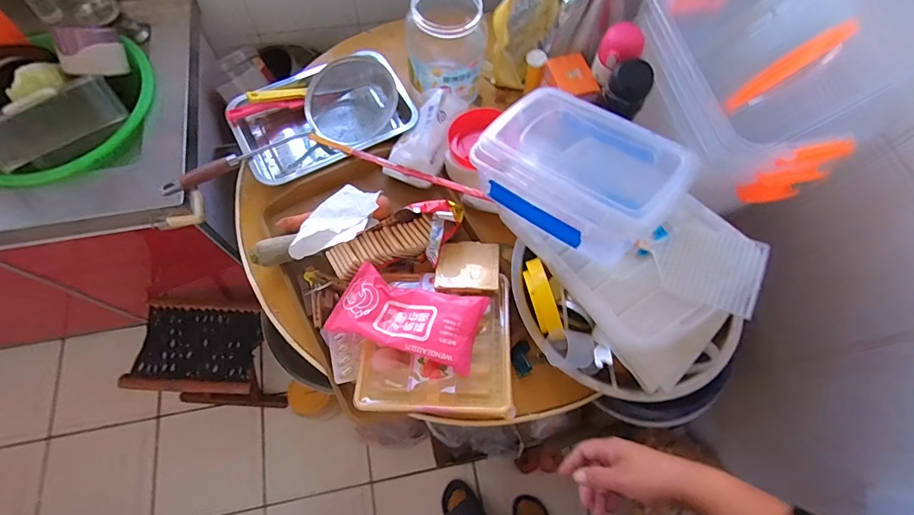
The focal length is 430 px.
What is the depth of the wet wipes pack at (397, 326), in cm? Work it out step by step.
Endpoints: (342, 294), (475, 339)
Actual size ≈ 19.6 cm
Apparent size = √((475 − 342)² + (339 − 294)²) = 140 px
Depth = focal length × actual size ÷ apparent size = 430 × 19.6 ÷ 140 = 60.2 cm
